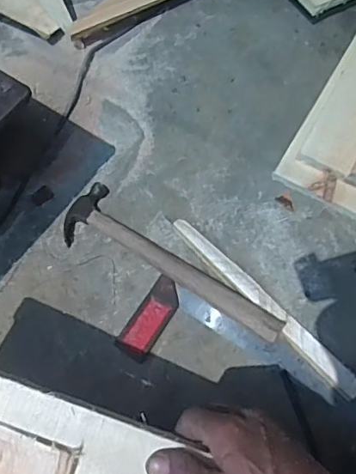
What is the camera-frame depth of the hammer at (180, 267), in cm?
67.0
